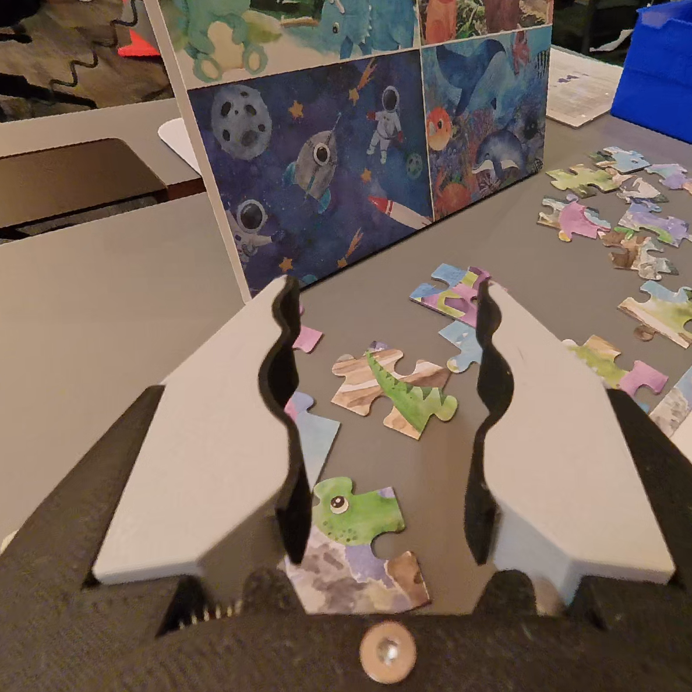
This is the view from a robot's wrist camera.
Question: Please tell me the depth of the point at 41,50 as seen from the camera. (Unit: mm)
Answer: 2570

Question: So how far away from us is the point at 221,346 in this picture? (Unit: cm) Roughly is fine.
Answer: 11

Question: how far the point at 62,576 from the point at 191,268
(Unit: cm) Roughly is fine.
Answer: 24

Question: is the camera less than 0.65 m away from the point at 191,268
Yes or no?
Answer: yes

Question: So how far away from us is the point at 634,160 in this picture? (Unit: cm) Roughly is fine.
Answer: 43

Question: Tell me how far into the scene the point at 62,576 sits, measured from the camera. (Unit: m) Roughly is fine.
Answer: 0.07

